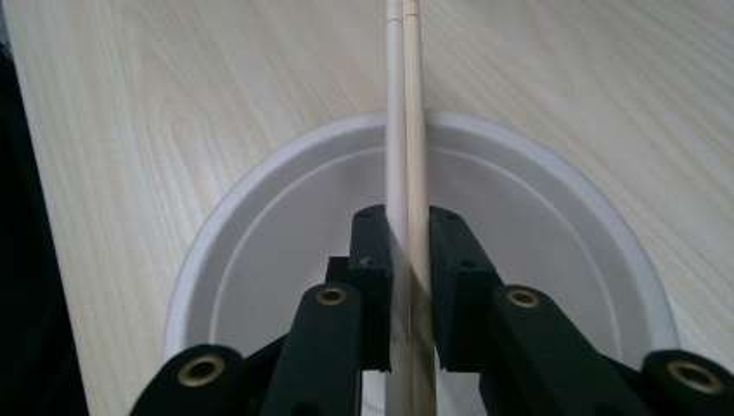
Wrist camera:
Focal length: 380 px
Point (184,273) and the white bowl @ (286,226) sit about 3 cm from each other.
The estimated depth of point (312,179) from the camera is 13 cm.
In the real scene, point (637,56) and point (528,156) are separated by 12 cm, point to point.
